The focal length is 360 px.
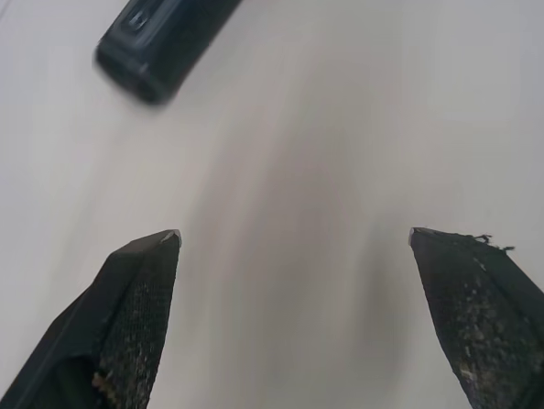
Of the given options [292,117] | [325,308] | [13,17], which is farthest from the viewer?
[13,17]

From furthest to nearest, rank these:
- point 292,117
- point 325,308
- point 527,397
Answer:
point 292,117 > point 325,308 > point 527,397

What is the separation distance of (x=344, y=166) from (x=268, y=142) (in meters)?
0.04

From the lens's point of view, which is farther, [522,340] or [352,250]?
[352,250]

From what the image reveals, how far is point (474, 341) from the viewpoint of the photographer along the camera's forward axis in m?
0.07

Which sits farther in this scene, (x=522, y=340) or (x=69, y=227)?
(x=69, y=227)

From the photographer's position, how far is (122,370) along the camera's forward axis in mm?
62

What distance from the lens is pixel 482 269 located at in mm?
69

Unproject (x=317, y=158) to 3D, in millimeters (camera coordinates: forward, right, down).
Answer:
(154, 19, -20)

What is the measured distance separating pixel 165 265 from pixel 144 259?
0.02 m

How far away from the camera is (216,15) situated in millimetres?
157

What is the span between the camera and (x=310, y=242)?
0.15m

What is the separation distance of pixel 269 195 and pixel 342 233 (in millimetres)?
34

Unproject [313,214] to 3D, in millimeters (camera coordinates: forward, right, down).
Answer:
(149, 17, 4)

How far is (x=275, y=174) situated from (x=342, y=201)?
0.03 metres

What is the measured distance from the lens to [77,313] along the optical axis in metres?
0.06

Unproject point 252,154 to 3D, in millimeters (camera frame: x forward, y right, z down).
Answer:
(160, -9, -22)

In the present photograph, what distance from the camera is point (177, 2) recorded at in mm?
145

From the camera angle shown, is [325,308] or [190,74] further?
[190,74]

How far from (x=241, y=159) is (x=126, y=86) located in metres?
0.06

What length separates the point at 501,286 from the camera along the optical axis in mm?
65

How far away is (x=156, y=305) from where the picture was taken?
3.19 inches

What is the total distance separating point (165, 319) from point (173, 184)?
8.4 centimetres
